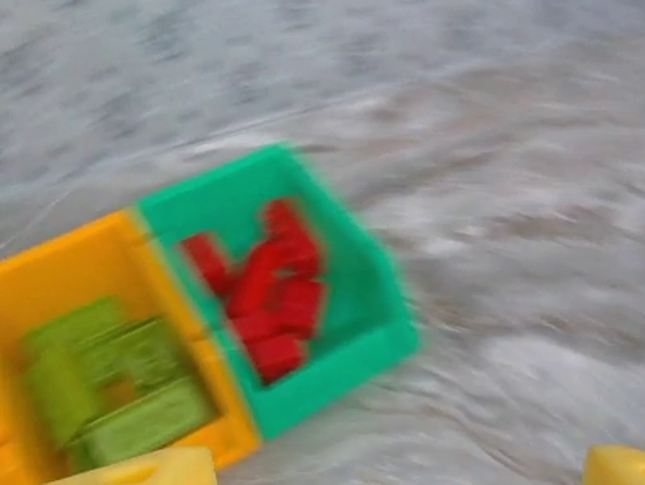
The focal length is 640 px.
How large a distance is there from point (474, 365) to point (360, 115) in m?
0.284

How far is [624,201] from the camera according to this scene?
20.93 inches

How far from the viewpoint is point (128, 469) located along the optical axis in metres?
0.085

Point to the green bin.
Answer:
[347,357]

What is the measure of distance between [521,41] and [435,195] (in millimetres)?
259

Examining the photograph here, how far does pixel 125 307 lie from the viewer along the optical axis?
48.4 centimetres

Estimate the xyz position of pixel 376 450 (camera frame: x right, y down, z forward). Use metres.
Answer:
(0.035, 0.134, 0.410)

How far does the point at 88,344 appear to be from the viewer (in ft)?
1.487

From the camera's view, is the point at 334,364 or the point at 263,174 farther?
the point at 263,174

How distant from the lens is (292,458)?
1.349ft

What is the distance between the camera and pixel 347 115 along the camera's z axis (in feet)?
2.041

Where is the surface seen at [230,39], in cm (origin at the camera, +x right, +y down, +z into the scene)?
(-7.9, -17.7, 56.5)

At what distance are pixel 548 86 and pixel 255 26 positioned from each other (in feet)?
0.991

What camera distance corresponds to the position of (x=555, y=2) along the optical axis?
2.183ft

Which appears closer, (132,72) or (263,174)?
(263,174)

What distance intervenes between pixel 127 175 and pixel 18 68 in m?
0.119

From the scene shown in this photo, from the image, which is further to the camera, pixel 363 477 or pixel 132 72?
pixel 132 72

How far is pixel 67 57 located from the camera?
52.7 cm
